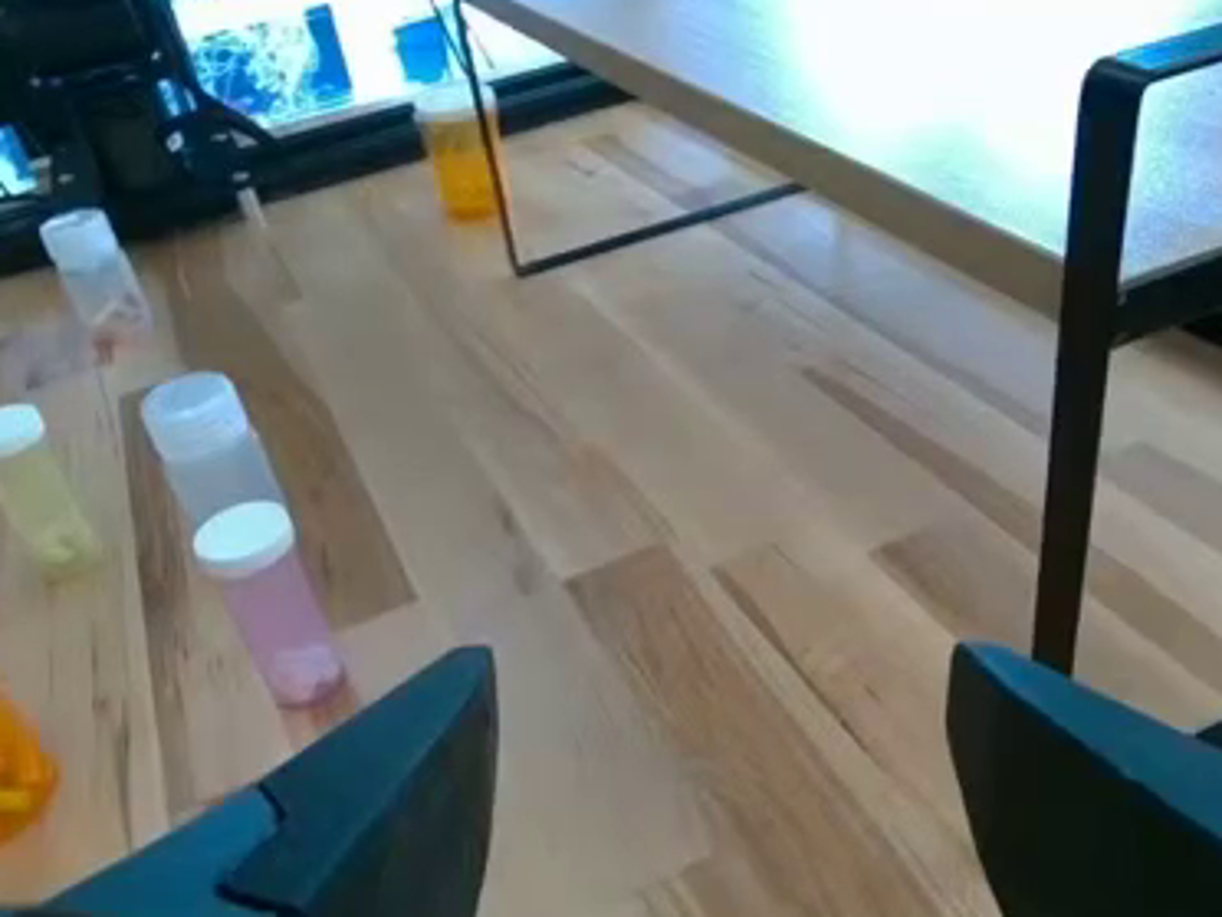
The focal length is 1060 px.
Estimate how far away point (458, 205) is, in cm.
63.3
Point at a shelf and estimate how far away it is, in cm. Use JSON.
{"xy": [947, 60], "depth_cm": 27.1}
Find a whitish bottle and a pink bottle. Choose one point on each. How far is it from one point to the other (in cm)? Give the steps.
Whitish bottle: pixel (198, 435), depth ≈ 35.8 cm
Pink bottle: pixel (267, 599), depth ≈ 29.8 cm
Gap across the image ≈ 6.7 cm
Depth gap = 35.8 - 29.8 = 6.0 cm
Straight-line distance = √(gap across the image² + depth gap²) = √(6.7² + 6.0²) = 9.0 cm
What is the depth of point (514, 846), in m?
0.273
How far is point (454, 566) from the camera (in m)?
0.368
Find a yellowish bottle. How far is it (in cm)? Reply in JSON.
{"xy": [27, 488], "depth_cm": 37.3}
